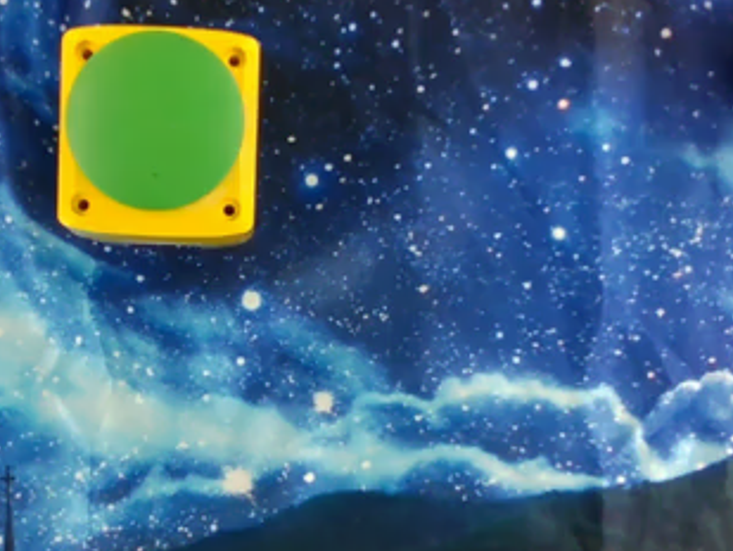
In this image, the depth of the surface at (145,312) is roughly 17.1 inches.
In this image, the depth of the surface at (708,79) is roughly 18.5 inches.
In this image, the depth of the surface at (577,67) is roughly 18.2 inches.
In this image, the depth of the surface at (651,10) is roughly 18.4 inches.
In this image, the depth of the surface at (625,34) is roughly 18.3 inches.
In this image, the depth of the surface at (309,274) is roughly 17.5 inches.
